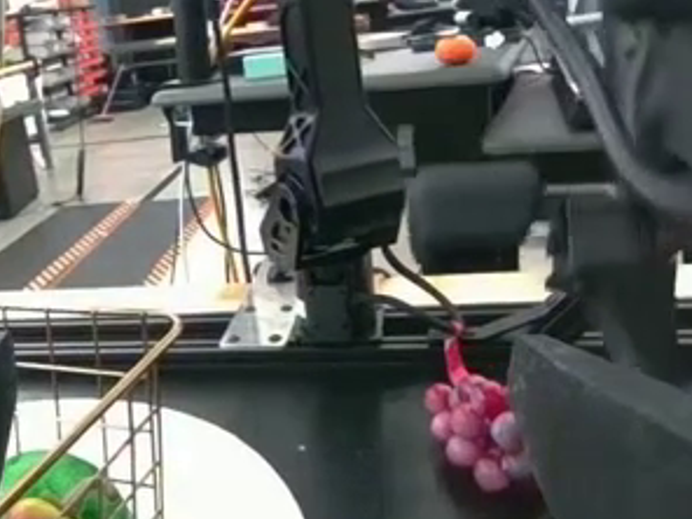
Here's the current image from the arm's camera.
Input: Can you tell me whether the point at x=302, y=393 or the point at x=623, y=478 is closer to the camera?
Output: the point at x=623, y=478
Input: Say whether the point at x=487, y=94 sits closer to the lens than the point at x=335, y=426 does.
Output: nope
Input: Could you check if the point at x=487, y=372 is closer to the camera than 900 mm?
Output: yep
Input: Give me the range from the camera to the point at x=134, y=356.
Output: 556 mm
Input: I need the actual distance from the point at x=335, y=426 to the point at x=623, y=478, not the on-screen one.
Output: 390 mm
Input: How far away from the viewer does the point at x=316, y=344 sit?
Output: 546 mm
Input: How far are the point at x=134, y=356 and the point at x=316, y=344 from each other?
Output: 138 mm
